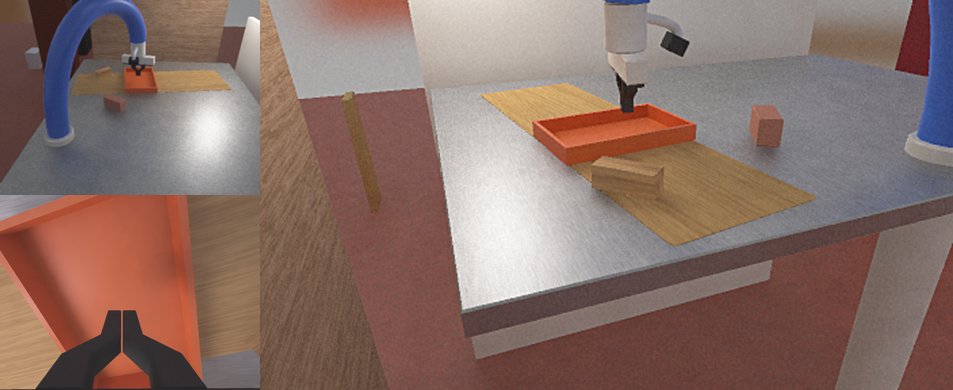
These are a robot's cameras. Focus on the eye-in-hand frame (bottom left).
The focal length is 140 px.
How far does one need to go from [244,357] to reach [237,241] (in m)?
0.15

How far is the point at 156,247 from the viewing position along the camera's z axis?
116 millimetres

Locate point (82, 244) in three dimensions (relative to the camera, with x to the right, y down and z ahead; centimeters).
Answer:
(-4.1, -4.1, 11.3)

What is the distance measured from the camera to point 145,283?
0.428ft

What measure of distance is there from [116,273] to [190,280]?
0.206ft

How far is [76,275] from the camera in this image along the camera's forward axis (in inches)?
4.93

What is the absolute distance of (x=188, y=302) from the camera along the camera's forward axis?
11.8cm

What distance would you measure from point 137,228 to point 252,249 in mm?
102

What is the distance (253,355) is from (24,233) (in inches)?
11.22

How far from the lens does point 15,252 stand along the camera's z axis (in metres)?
0.10

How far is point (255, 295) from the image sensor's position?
0.14 meters

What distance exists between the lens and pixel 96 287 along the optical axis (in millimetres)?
131

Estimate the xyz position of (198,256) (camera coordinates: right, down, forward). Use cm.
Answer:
(6.1, -3.3, 12.4)

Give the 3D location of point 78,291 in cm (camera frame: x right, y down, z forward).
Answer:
(-5.1, -0.1, 13.3)

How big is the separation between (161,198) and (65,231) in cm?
8.0

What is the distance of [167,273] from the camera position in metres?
0.13

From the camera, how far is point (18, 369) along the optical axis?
0.19 metres
